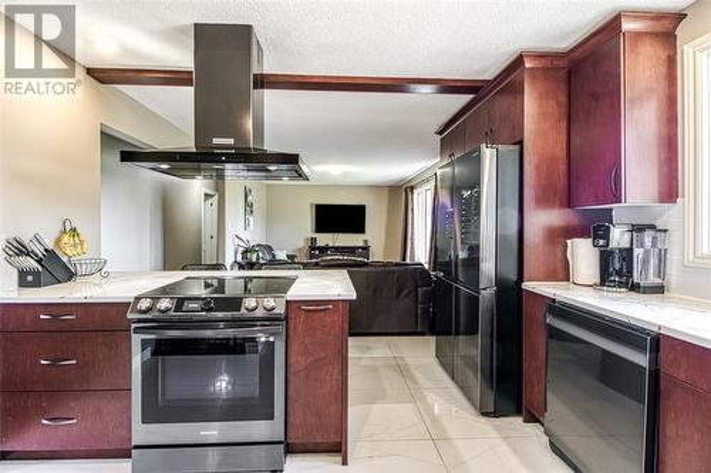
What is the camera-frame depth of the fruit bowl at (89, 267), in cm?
273.6
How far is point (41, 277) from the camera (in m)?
2.31
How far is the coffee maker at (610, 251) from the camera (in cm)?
230.3
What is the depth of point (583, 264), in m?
2.48
